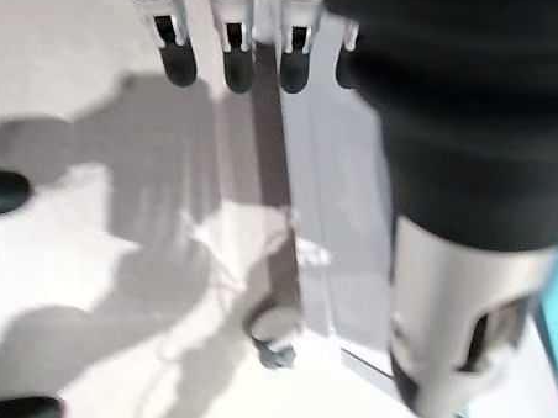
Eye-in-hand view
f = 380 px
Depth check: which is nearer the camera, pixel <41, 382> or pixel <230, 133>? Tell me briefly. For pixel <41, 382> versus pixel <230, 133>, closer to the camera is pixel <41, 382>.
Depth check: which is nearer the camera, pixel <352, 345> or pixel <159, 417>? Tell me briefly. For pixel <352, 345> versus pixel <159, 417>, closer to the camera is pixel <352, 345>.
In three-dimensional space, how far apart are pixel <175, 317> and pixel <114, 120>? Round it. Tell me briefly. Measured in 3D, the distance from pixel <175, 317> to pixel <114, 120> is 12 inches.
Where along the depth axis is pixel <59, 162>, counting from the camera? Round it. Tell me briefly. The camera is separated from pixel <59, 162> by 21 inches.
Is the gap between the camera and pixel <114, 120> smaller than 40 inches? yes
